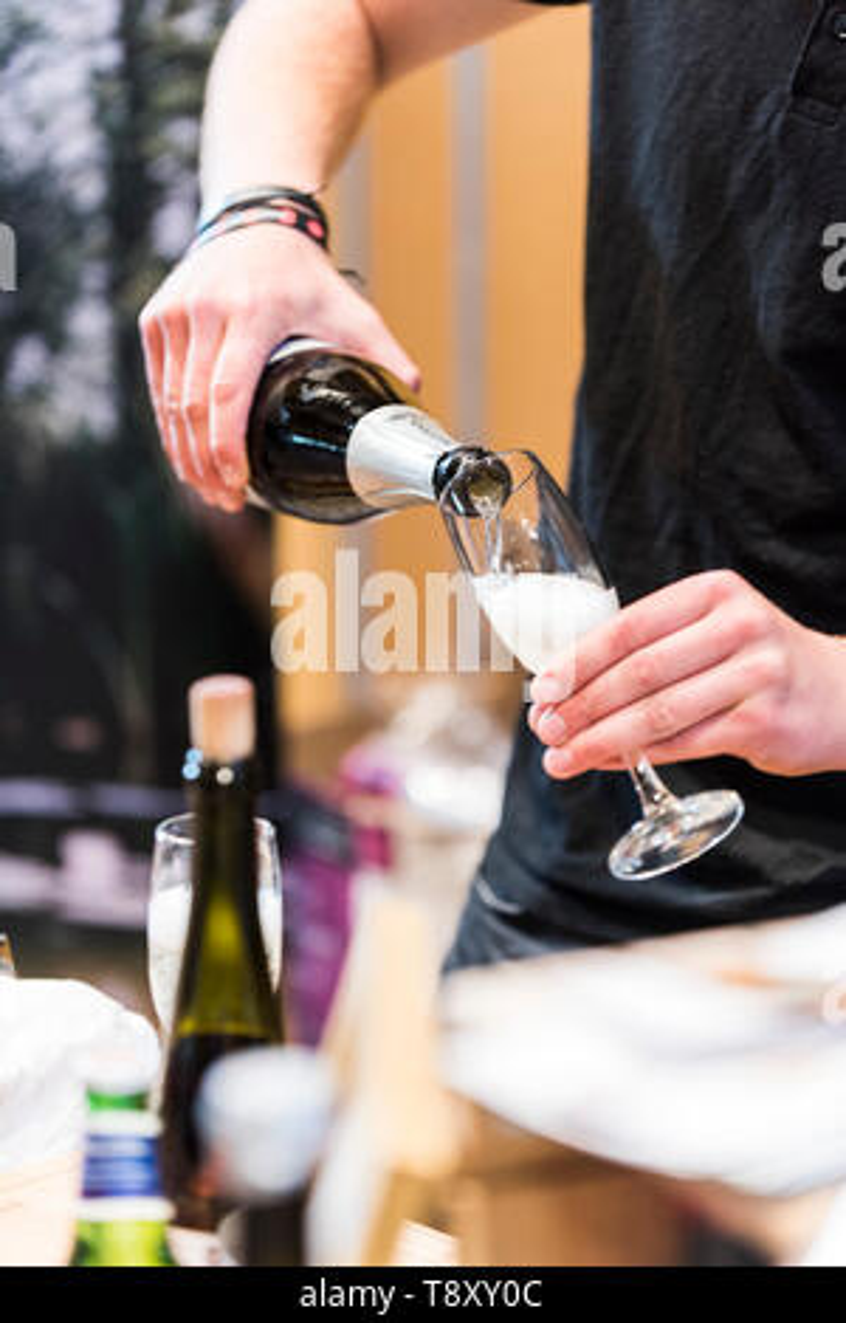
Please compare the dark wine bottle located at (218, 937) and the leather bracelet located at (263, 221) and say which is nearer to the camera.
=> the dark wine bottle
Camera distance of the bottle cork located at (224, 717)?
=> 1.14 m
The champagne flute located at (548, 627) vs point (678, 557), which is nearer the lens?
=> the champagne flute located at (548, 627)
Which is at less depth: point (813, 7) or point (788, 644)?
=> point (788, 644)
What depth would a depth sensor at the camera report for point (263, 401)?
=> 1.46 m
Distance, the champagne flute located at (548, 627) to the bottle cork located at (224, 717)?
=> 0.21 m
